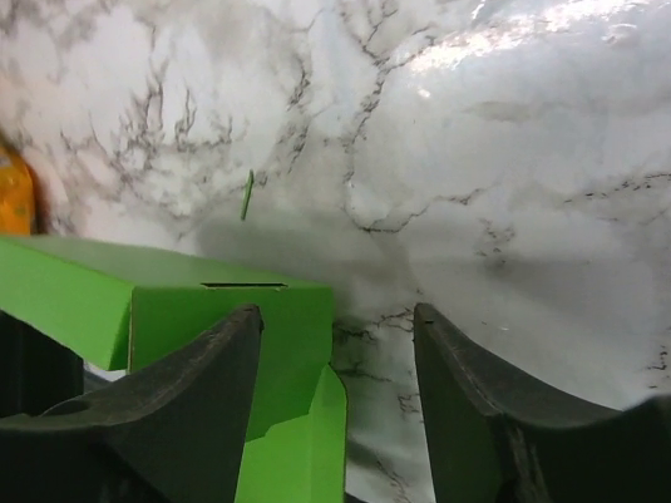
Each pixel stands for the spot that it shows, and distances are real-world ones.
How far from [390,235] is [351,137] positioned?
0.127 ft

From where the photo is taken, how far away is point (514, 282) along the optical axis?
15.5cm

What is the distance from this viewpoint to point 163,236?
30.2 centimetres

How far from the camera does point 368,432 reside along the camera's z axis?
9.14 inches

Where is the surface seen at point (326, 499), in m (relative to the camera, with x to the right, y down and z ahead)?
(-0.003, 0.098, 0.194)

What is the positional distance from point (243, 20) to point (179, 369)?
0.153 meters

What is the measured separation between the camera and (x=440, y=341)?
11.0 centimetres

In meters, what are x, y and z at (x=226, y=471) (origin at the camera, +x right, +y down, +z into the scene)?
(-0.025, 0.051, 0.115)

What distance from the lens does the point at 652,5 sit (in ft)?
0.356

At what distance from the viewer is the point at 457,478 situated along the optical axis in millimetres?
93

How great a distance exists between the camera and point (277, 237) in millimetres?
229

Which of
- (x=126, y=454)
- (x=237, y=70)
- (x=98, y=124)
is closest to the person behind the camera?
(x=126, y=454)

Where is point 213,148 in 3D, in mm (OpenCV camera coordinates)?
(-58, -49, 239)

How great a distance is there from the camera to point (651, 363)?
0.134 metres

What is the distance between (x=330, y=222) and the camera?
0.202 m

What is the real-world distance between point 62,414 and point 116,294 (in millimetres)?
67

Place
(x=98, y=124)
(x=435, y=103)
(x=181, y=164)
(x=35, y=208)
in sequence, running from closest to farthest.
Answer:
(x=435, y=103)
(x=181, y=164)
(x=98, y=124)
(x=35, y=208)

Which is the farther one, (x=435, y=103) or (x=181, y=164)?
(x=181, y=164)

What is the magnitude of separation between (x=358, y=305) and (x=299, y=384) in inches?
1.64

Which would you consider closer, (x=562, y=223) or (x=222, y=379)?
(x=222, y=379)

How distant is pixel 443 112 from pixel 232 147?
11.1cm

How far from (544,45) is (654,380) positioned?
0.322 ft

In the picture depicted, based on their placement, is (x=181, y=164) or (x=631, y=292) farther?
(x=181, y=164)
